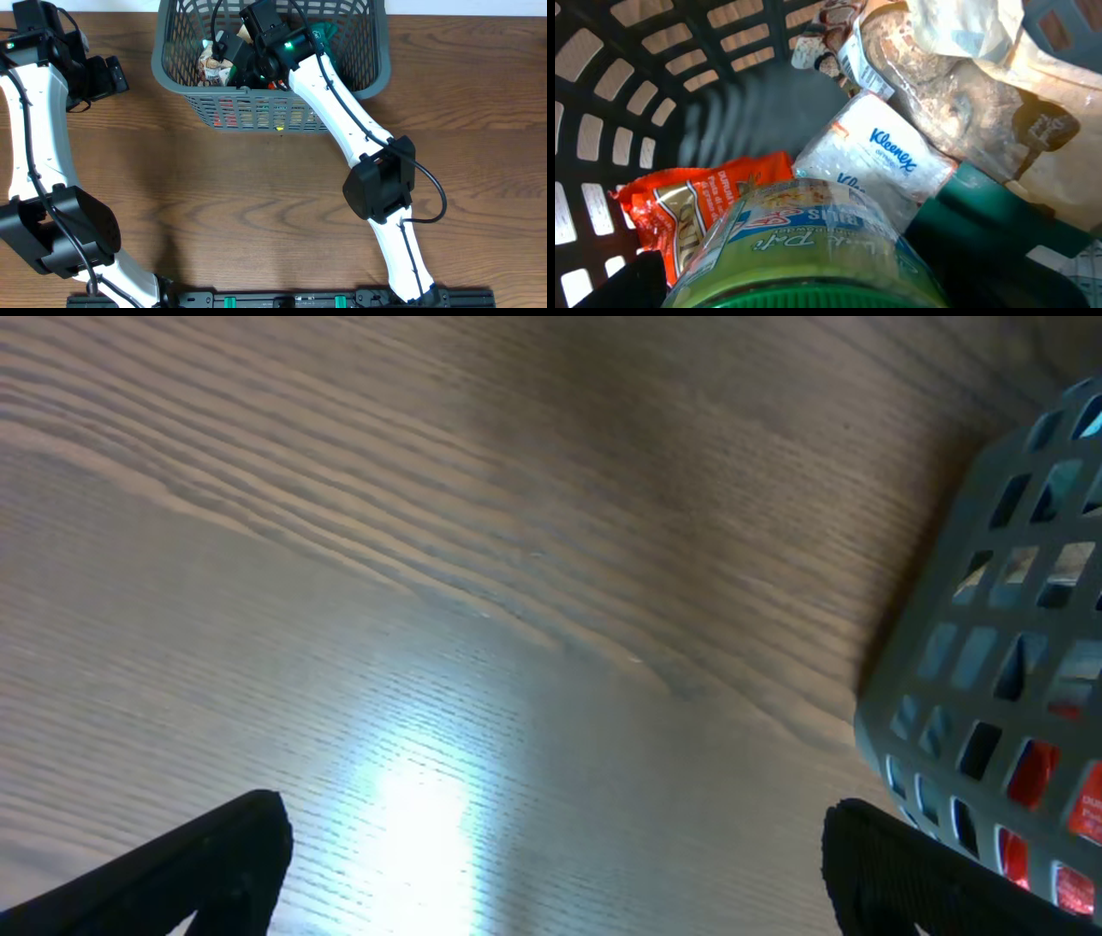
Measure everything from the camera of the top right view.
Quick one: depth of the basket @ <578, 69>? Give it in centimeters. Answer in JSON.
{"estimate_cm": 12.4}
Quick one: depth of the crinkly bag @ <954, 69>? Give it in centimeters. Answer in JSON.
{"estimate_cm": 14.3}
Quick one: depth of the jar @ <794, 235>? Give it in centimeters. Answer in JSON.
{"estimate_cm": 7.6}
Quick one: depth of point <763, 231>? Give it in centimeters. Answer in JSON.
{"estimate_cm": 7.9}
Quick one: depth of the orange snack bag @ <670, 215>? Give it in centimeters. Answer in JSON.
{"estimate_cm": 15.1}
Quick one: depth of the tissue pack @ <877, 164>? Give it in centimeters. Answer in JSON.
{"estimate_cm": 14.3}
